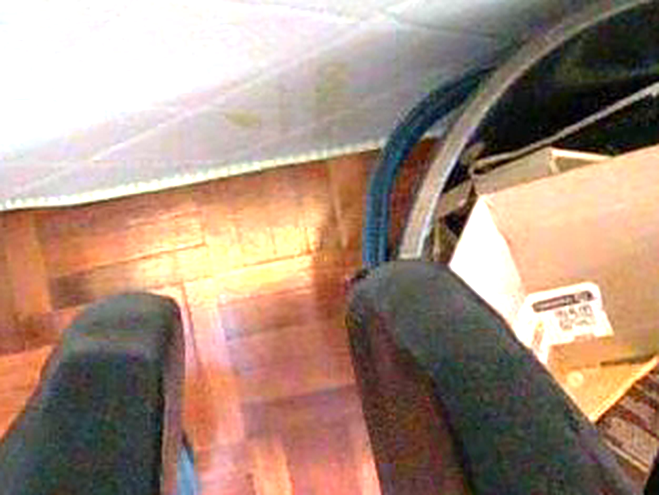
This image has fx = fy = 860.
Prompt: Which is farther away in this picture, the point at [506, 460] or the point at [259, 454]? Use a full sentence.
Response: Of the point at [506, 460] and the point at [259, 454], the camera is farther from the point at [259, 454].

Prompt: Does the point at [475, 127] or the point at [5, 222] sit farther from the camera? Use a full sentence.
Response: Between the point at [475, 127] and the point at [5, 222], the object deeper in the scene is the point at [5, 222].

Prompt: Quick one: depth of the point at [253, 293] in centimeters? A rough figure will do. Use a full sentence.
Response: In camera coordinates, the point at [253, 293] has a depth of 64cm.

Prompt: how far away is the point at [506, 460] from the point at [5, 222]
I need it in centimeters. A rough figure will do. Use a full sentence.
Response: distance from the point at [5, 222] to the point at [506, 460] is roughly 62cm

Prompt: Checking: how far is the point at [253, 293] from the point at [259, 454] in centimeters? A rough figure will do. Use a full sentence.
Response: The point at [259, 454] lies at a distance from the point at [253, 293] of about 12cm.

